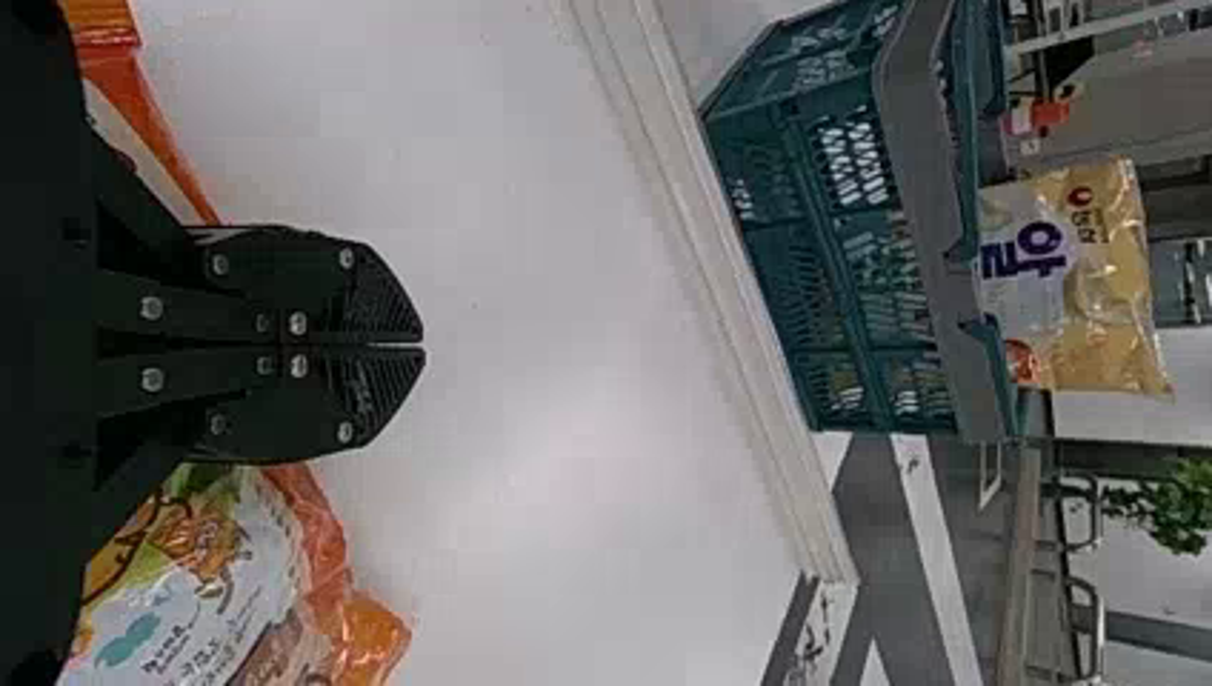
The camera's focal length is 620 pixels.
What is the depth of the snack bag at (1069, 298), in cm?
47.6
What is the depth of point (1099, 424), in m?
8.436
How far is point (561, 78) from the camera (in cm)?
32.4
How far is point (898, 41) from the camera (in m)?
0.338
